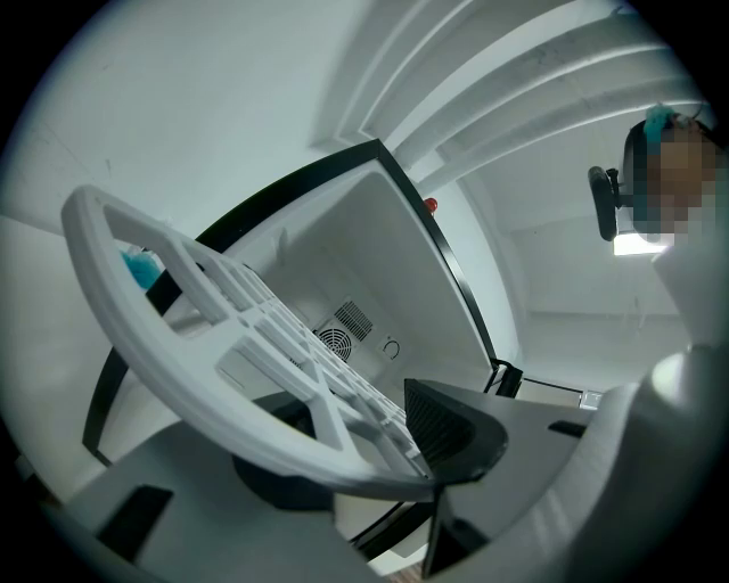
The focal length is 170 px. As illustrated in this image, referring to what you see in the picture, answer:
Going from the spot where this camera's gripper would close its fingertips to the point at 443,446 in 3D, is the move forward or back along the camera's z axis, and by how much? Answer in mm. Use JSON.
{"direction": "back", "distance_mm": 53}

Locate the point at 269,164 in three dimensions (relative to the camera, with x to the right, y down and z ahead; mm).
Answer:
(-344, -451, 466)

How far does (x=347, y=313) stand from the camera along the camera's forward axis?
316mm

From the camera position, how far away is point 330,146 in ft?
1.981

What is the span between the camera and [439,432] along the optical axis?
0.062m

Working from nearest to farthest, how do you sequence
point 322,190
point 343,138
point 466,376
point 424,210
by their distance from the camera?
1. point 322,190
2. point 424,210
3. point 466,376
4. point 343,138

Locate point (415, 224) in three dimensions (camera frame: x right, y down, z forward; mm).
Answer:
(45, -67, 157)

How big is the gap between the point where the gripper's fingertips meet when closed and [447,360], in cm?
25.8

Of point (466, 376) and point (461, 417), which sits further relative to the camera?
point (466, 376)

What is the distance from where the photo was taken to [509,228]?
5.131ft

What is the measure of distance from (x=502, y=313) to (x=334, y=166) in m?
1.914

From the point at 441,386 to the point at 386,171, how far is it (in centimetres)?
16.8

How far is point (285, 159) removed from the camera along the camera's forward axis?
0.499 metres

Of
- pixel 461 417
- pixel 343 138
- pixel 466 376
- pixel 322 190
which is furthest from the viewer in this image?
pixel 343 138

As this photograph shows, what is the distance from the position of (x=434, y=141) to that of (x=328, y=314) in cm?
90.4

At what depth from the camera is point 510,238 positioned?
1.628 m

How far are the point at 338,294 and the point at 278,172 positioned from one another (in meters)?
0.530

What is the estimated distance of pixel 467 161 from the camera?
593mm

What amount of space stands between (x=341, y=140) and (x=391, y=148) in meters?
0.320

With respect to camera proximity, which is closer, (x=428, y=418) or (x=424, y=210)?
(x=428, y=418)

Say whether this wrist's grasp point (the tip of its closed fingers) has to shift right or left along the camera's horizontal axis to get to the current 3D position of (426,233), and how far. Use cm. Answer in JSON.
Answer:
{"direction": "right", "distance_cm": 5.0}

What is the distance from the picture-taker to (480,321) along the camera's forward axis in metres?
0.210

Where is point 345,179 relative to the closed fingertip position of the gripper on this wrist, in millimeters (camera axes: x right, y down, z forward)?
(-25, -140, 5)

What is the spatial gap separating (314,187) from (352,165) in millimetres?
38

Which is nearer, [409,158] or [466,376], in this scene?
[466,376]

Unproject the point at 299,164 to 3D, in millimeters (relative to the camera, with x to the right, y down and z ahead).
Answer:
(-259, -485, 529)

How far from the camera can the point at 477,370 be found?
262 mm
